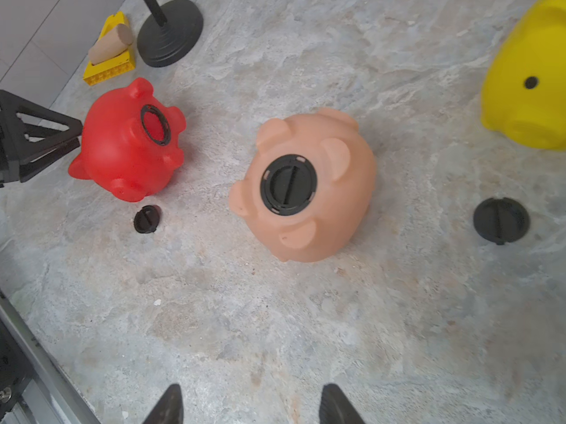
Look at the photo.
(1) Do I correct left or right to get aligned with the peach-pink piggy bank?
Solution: Right.
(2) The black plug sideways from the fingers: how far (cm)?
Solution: Left: 13.2 cm.
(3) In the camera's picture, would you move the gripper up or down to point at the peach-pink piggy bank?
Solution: Up.
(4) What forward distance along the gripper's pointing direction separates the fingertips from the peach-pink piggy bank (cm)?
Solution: 14.6 cm.
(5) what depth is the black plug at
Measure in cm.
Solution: 37.3 cm.
